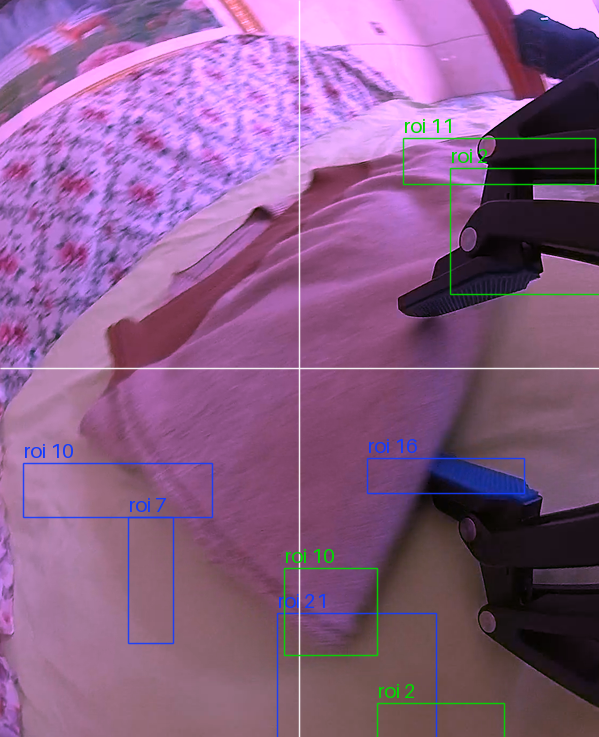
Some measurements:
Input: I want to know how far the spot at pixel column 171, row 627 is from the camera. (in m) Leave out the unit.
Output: 0.100
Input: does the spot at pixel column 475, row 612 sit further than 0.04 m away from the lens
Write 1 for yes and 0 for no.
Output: 1
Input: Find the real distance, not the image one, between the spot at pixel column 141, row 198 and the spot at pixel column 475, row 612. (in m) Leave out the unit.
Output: 0.574
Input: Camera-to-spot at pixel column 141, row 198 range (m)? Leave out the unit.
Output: 0.422
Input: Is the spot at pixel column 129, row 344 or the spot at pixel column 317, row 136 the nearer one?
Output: spot at pixel column 129, row 344
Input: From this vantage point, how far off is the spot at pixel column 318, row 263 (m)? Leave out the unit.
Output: 0.200
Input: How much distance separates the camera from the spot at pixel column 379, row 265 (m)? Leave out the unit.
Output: 0.179
